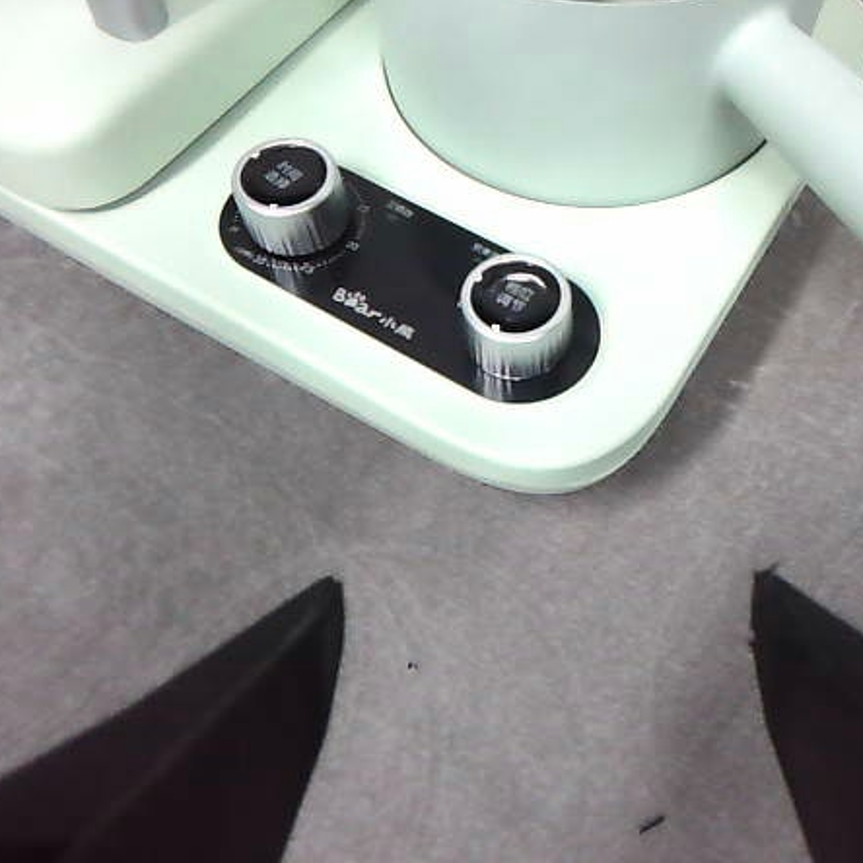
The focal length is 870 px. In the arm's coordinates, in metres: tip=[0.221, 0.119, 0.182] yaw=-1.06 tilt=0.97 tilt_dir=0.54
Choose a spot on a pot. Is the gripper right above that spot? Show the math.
Pot: at (576, 74)
Going straight down, the gripper lands at: (568, 805)
Gap right in the image ≈ 0.006 m
Gap up in the image ≈ 0.172 m
Image right, in the arm's axes = (cos(yaw), sin(yaw)) = (cos(-1.06), sin(-1.06)) = (0.489, -0.872)
Image up, in the arm's axes = (-sin(yaw), cos(yaw)) = (0.872, 0.489)
Move = gap right · image right + gap up · image up = 0.006 · (0.489, -0.872) + 0.172 · (0.872, 0.489) = (0.153, 0.079) m
New position = tip + move = (0.221, 0.119) + (0.153, 0.079) = (0.374, 0.198) m
Length of the move = √(0.153² + 0.079²) = 0.172 m
Lined up (within 0.02 m)? 0.172 ≥ 0.02, so no
